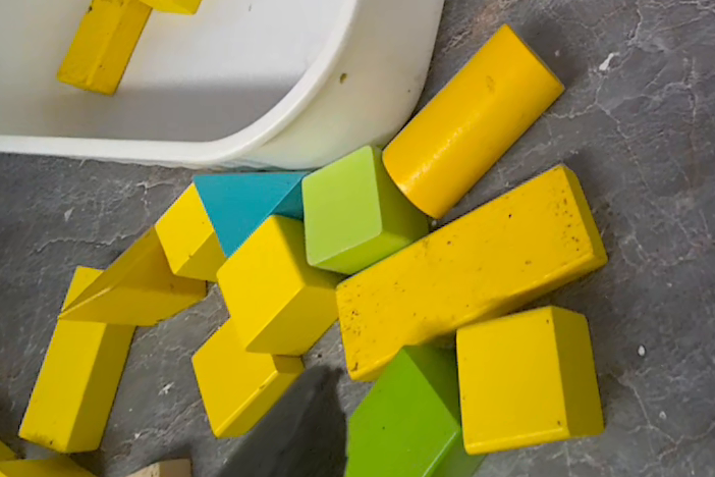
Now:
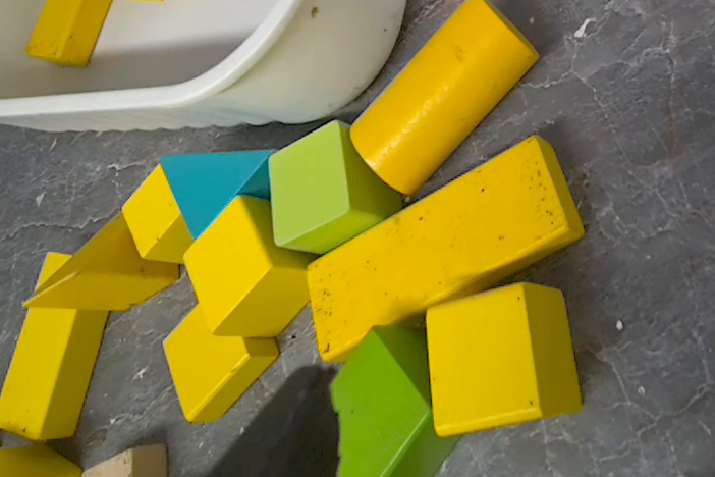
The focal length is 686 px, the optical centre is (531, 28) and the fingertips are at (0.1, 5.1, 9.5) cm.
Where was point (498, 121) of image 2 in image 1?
[524, 150]
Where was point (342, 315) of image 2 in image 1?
[371, 334]
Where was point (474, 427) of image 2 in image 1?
[501, 446]
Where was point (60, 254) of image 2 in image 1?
[90, 269]
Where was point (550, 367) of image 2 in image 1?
[577, 389]
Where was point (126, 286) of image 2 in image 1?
[156, 302]
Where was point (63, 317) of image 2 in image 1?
[93, 331]
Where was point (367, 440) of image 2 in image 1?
[397, 457]
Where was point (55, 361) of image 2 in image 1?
[83, 374]
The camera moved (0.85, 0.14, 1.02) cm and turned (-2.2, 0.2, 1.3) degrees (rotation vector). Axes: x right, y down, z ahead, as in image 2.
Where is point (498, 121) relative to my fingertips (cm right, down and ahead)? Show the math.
Same point in image 1: (524, 150)
Lens distortion: small
With the camera's turn undone = (524, 150) rotated by (2.2, -0.2, -1.3) degrees = (524, 123)
Disparity in x = 524 - 498 = 26 px
Pixels from centre = 524 - 531 = -7 px
Depth = (focal length * move right - pixels from centre * move ahead) / disparity = (686 * 0.85 - (-7) * 1.02) / 26 = (583.1 - (-7.14)) / 26 = 590.24 / 26 = 22.7 cm
Right of the camera: about -1.1 cm
Down from the camera: about 2.9 cm
From the fingertips = (right, down, depth) - fingertips = (-1.1, 2.9, 22.7) - (0.1, 5.1, 9.5) = (-1.2, -2.2, 13.2) cm
Between the fingers? no
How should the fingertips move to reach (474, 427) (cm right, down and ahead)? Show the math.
Same point in image 1: (501, 446)
Lens distortion: small
With the camera's turn undone = (501, 446) rotated by (2.2, -0.2, -1.3) degrees = (508, 411)
Disparity in x = 508 - 474 = 34 px
Pixels from centre = 508 - 531 = -23 px
Depth = (focal length * move right - pixels from centre * move ahead) / disparity = (686 * 0.85 - (-23) * 1.02) / 34 = (583.1 - (-23.46)) / 34 = 606.56 / 34 = 17.8 cm
Right of the camera: about -1.5 cm
Down from the camera: about 9.7 cm
From the fingertips = (right, down, depth) - fingertips = (-1.5, 9.7, 17.8) - (0.1, 5.1, 9.5) = (-1.6, 4.6, 8.3) cm
Between the fingers? no
